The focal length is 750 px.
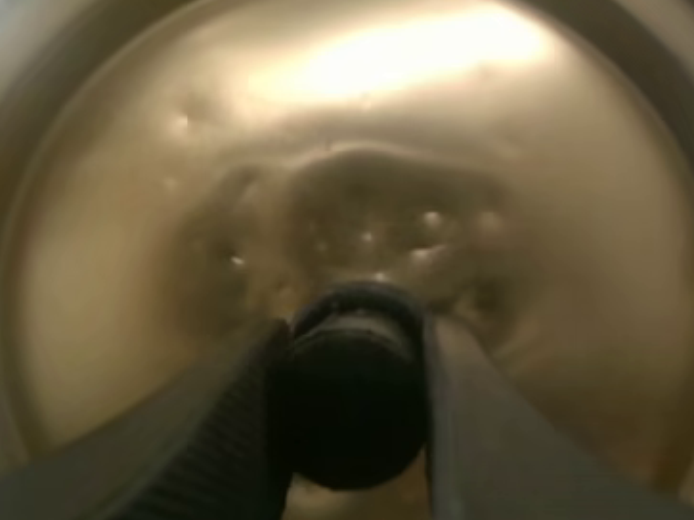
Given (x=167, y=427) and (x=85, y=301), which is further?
(x=85, y=301)

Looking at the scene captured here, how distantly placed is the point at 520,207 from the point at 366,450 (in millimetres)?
54

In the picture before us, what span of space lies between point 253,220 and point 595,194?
66 mm

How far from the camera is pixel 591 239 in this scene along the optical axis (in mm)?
140

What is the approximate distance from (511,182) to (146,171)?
0.070 m

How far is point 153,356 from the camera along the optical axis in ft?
0.495

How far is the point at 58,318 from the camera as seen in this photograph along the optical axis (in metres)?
0.153

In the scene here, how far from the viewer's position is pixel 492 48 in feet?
0.455

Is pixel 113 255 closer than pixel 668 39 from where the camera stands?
No

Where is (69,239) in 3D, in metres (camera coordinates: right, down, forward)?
(-0.053, -0.004, 0.151)

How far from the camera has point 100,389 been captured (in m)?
0.153

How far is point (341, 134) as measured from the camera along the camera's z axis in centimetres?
14.1

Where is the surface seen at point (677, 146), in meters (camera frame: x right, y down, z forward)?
(0.064, -0.022, 0.137)

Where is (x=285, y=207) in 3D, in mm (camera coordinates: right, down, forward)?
(-11, -10, 144)

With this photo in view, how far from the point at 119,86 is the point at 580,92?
3.50 inches

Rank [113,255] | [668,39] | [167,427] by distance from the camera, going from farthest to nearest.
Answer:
1. [113,255]
2. [668,39]
3. [167,427]

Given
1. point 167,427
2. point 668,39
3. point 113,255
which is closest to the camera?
point 167,427

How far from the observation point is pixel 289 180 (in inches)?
5.61

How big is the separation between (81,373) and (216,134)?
2.09 inches

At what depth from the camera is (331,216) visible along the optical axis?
0.471 ft

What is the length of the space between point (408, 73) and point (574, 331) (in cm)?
5.9

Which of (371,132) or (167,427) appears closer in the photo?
(167,427)

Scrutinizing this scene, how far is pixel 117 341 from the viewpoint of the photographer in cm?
15.2
